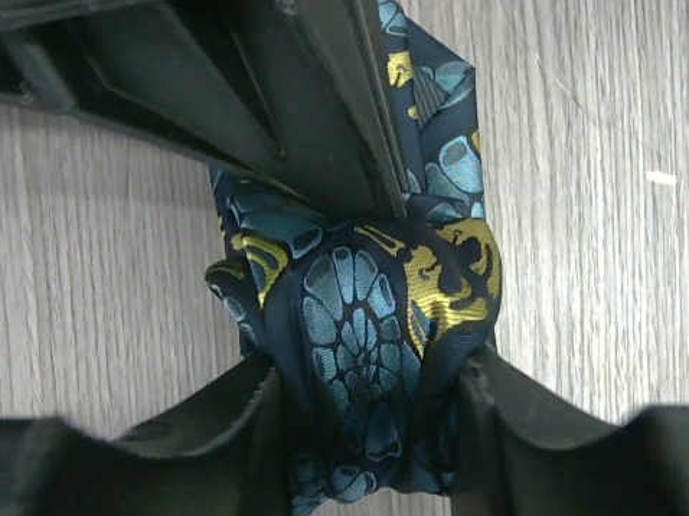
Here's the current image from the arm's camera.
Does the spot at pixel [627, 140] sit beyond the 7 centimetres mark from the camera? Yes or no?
Yes.
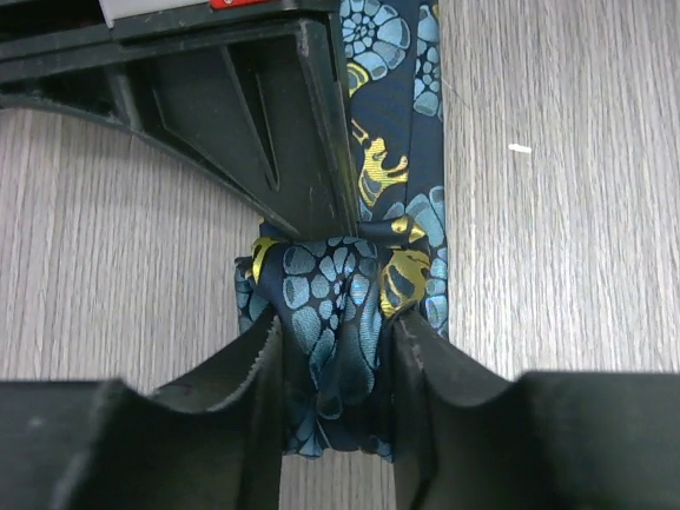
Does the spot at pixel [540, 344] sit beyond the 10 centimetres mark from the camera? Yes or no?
Yes.
